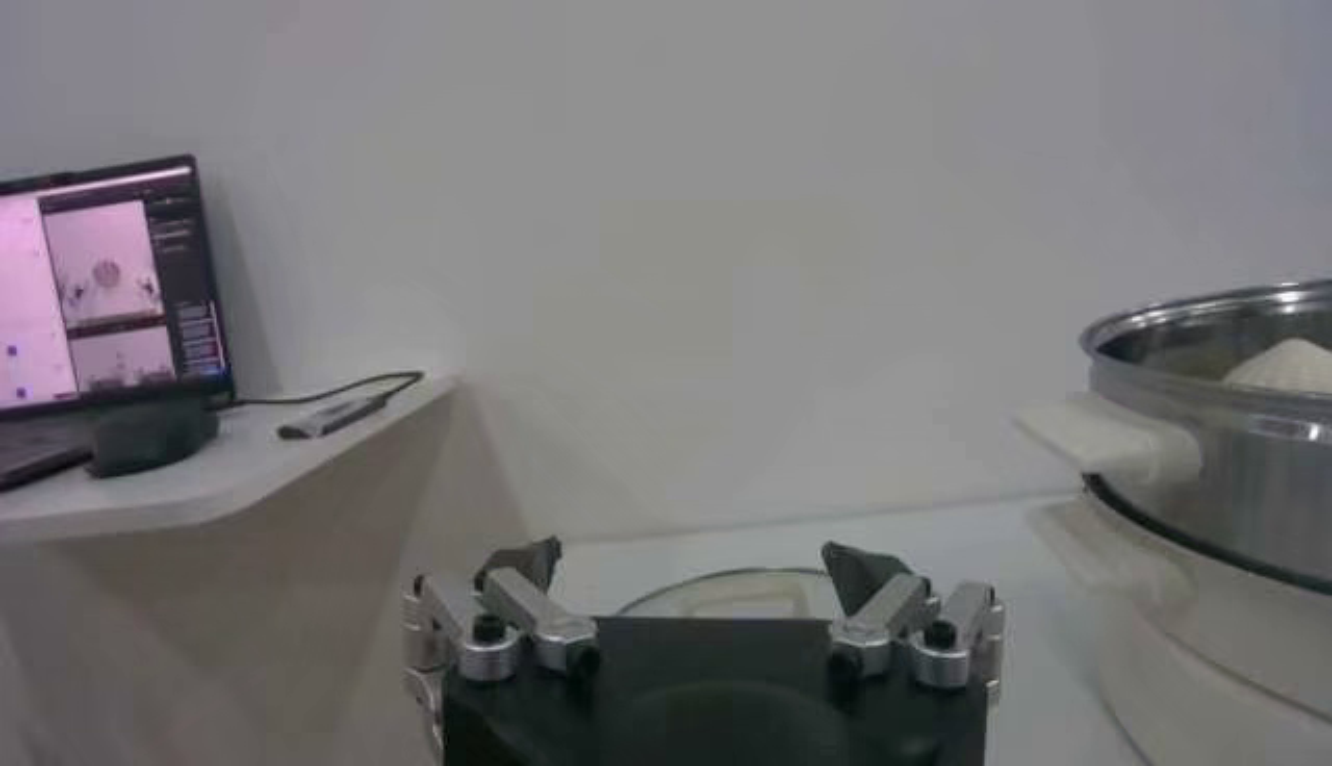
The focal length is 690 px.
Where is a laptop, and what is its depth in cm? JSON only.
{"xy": [113, 338], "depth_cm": 69.9}
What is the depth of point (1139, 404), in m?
0.306
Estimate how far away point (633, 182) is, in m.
0.659
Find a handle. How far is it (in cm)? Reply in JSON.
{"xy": [1116, 442], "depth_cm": 29.1}
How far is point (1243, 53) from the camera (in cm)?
59.1
